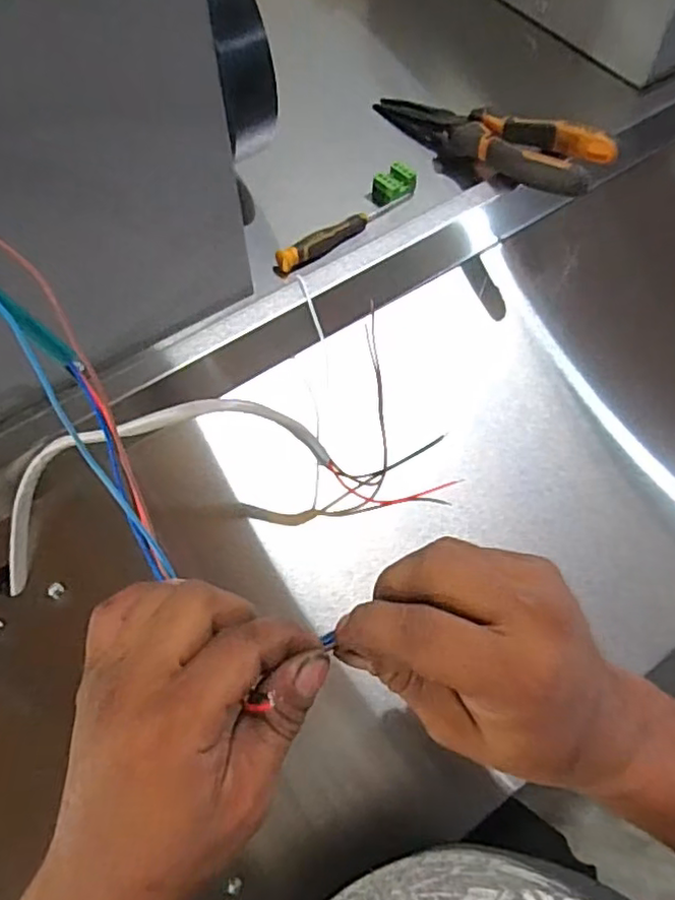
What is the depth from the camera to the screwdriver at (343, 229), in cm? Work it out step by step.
Opposite edges: (274, 268), (411, 198)
Actual size across the view ≈ 11.5 cm
Size in the image = √((411 − 274)² + (268 − 198)²) = 154 px
Focal length ≈ 640 px
Distance from the camera = focal length × actual size ÷ size in the image = 640 × 11.5 ÷ 154 = 47.8 cm
